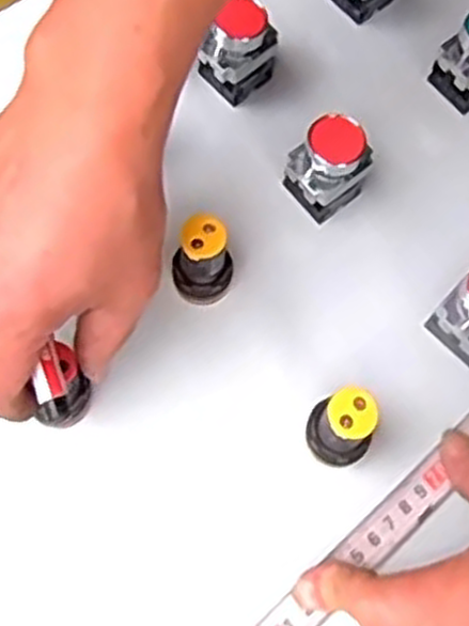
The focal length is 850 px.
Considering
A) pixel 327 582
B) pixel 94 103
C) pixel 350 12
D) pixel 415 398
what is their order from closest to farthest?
pixel 94 103 < pixel 327 582 < pixel 415 398 < pixel 350 12

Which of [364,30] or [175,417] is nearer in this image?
[175,417]

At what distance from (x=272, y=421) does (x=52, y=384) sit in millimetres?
125

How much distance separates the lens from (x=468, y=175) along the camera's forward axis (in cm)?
44.4

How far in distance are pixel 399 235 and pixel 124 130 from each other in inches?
7.55

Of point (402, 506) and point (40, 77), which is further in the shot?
point (402, 506)

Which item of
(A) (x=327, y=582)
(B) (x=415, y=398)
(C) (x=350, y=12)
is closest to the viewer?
(A) (x=327, y=582)

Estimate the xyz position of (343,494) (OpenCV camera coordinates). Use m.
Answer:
(0.049, 0.080, 0.398)

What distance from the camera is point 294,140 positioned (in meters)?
0.453

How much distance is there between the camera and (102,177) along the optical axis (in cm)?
29.3

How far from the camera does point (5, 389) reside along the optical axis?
32.1 centimetres

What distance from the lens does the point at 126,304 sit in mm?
328

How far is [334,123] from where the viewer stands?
39.1 centimetres

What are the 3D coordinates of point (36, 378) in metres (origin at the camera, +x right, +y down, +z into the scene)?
(-0.074, 0.023, 0.329)

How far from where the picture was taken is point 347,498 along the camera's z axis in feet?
1.301

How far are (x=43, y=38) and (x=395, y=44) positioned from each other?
0.842ft

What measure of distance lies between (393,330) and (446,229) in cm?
6.2

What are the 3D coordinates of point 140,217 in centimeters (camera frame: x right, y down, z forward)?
(-3.4, -3.5, 30.7)

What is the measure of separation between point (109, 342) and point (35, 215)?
7.2 cm

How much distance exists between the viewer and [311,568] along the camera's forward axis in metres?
0.385

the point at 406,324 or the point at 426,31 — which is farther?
the point at 426,31

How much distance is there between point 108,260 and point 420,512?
0.190 metres

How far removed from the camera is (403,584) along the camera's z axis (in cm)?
34.2
